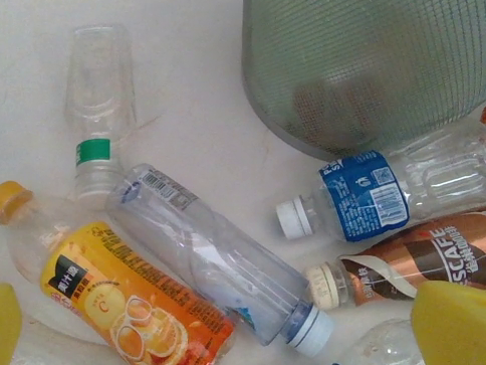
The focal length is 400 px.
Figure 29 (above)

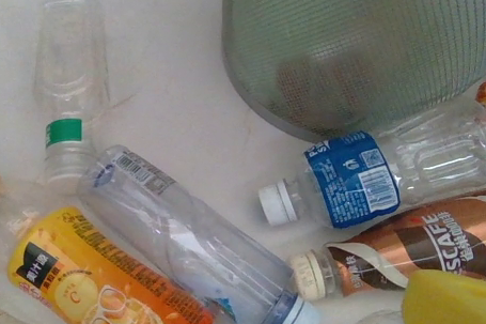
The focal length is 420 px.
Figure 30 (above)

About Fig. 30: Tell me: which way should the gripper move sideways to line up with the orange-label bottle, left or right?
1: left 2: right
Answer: 1
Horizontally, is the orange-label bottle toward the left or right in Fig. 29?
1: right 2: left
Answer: 2
